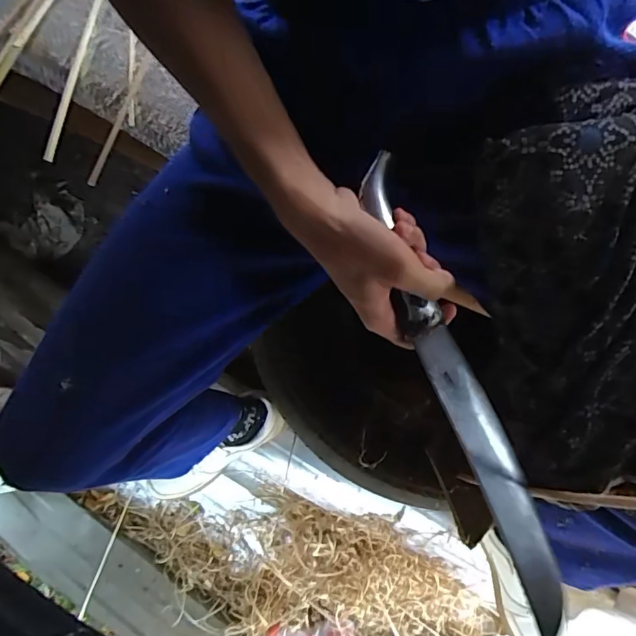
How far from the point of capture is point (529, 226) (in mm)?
341

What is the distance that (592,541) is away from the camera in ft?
1.80

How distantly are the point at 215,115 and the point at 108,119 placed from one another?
0.29 meters

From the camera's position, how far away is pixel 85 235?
3.547 feet

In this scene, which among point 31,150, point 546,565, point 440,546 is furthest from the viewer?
point 31,150

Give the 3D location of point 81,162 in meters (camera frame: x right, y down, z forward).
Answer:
(-0.474, -0.310, 1.047)

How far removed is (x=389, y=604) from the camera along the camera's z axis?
2.772ft

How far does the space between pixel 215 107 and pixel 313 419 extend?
41.4cm

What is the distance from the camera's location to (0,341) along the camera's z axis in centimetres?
97.8

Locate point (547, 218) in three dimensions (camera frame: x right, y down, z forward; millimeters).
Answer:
(159, -68, 334)

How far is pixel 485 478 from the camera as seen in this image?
359 millimetres

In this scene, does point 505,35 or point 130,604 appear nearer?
point 505,35

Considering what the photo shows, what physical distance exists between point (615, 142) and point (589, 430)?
20.8 cm

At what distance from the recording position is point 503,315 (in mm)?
390

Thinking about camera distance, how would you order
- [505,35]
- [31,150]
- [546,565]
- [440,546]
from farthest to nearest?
[31,150], [440,546], [546,565], [505,35]

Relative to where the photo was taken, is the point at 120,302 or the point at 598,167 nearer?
the point at 598,167

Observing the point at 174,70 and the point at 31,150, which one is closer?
the point at 174,70

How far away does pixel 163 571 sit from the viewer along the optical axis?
933 millimetres

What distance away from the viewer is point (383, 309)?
342 millimetres

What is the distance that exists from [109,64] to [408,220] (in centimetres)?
40.9

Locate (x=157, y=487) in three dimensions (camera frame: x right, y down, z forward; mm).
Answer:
(-272, 291, 827)

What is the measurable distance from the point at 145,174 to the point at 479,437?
92.2cm

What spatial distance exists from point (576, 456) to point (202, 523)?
0.81 metres
